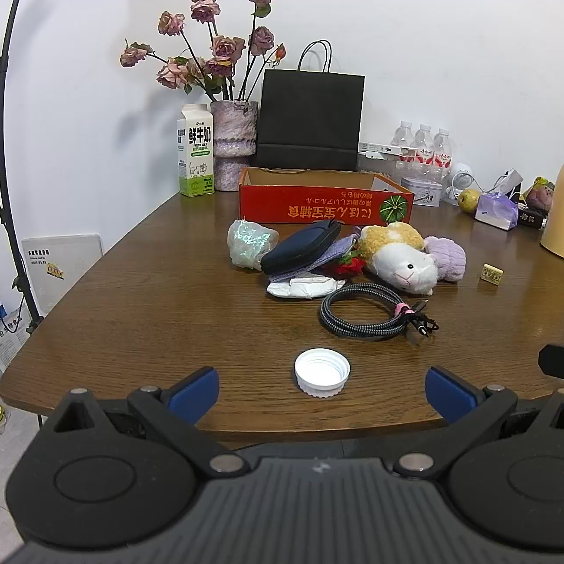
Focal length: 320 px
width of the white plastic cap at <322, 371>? 1.6 in
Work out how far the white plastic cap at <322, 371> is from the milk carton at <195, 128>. 27.3 in
